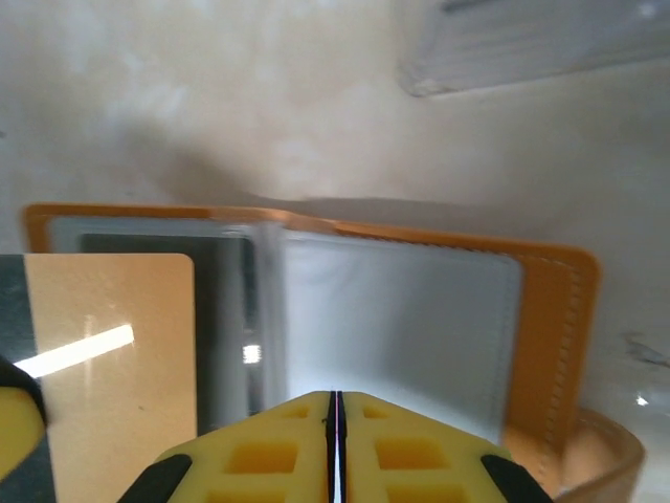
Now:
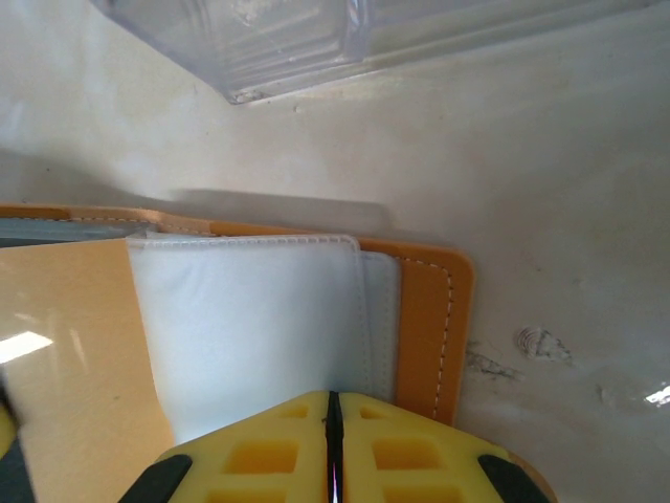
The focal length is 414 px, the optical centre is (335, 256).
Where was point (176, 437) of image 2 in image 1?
hidden
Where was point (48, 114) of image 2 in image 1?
[210, 98]
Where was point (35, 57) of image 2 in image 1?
[205, 44]
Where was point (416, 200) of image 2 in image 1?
[596, 197]
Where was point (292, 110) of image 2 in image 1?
[476, 106]
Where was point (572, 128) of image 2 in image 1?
out of view
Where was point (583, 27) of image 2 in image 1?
out of view
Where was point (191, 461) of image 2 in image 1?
on the gripper
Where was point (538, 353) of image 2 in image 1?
out of view
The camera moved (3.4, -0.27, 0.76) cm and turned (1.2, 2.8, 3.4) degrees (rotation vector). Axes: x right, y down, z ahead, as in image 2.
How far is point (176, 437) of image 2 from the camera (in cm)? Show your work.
Match in image 1: hidden, so can't triangulate
Depth ≈ 11.1 cm
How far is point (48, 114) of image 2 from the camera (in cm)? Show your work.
Match in image 1: (210, 98)
Lens distortion: small
Corrected for the turn = (210, 98) rotated by (-1.2, -2.8, -3.4) degrees = (180, 114)
Shift in x = 180 - 48 = 132 px
Pixels from centre = 180 - 335 = -155 px
Depth = (focal length * move right - pixels from centre * move ahead) / shift = (414 * 3.4 - (-155) * 0.76) / 132 = (1407.6 - (-117.8)) / 132 = 1525.4 / 132 = 11.6 cm
